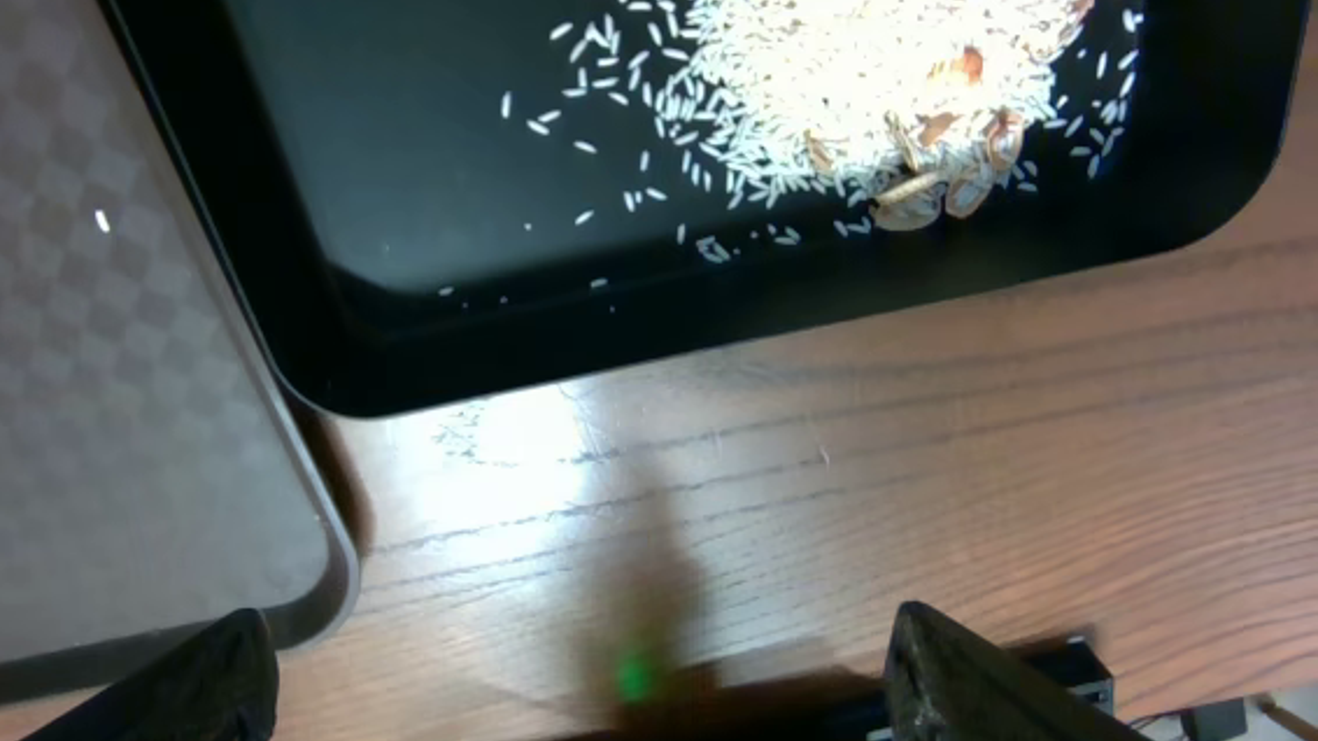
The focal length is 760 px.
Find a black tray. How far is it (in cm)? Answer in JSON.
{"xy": [411, 257], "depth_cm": 24.1}
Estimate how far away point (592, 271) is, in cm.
24.4
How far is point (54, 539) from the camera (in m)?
0.291
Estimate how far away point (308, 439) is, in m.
0.269
